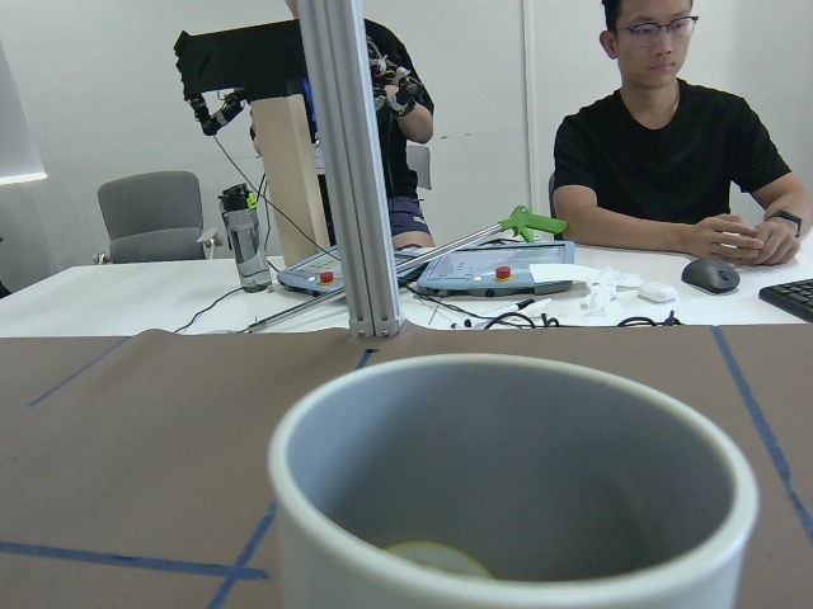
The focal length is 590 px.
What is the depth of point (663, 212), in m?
1.353
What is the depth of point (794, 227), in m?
1.091
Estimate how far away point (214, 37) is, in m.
1.268
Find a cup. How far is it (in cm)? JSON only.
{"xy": [475, 481], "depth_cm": 16.1}
